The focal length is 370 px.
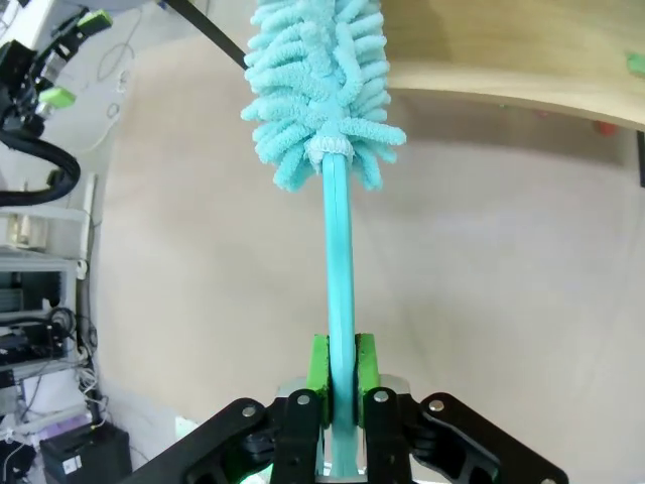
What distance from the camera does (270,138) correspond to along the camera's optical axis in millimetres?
133

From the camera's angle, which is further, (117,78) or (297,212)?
(117,78)

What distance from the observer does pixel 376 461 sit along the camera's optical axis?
0.076m

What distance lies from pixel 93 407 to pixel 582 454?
7.643 ft

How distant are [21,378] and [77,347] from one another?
1.425ft

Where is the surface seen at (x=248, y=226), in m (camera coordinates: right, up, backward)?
(-0.084, 0.034, -0.479)

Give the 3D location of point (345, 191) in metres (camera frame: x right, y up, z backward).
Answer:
(0.011, 0.021, -0.124)

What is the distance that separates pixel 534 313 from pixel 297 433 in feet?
1.125

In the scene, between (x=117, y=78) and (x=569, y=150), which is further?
(x=117, y=78)

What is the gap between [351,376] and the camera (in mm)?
119

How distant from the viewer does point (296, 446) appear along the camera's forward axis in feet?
0.269

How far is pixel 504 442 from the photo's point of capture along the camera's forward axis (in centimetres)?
7.7

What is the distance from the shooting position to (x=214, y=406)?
499 millimetres

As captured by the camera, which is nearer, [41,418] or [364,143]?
[364,143]

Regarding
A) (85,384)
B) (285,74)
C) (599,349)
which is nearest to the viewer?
(285,74)

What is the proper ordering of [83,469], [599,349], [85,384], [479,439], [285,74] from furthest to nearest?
[85,384] > [83,469] > [599,349] > [285,74] > [479,439]

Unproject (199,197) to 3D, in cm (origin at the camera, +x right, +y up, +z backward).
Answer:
(-16.4, 8.0, -51.4)

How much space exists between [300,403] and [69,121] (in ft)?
9.035

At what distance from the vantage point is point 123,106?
602 mm

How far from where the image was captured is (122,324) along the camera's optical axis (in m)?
0.585

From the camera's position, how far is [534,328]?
1.093ft

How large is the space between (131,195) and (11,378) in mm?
1760

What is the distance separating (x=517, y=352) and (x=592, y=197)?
7.32 inches
